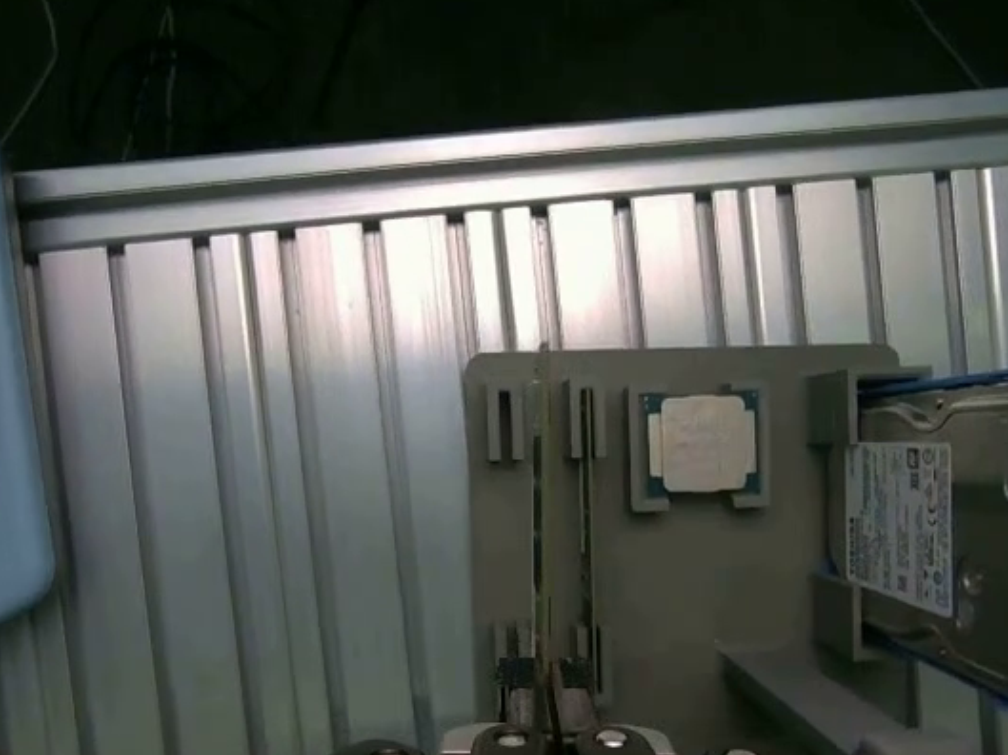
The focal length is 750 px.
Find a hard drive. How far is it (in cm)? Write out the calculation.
Pixel: (972, 530)
Edge pixels: (970, 380), (970, 679)
Size in pixels = 679 - 380 = 299 px
Actual size ≈ 10.1 cm
Depth = focal length · actual size / size in pixels = 750 · 10.1 / 299 = 25.3 cm
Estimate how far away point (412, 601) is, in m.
0.353
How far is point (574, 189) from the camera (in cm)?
35.7
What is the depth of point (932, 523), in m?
0.269
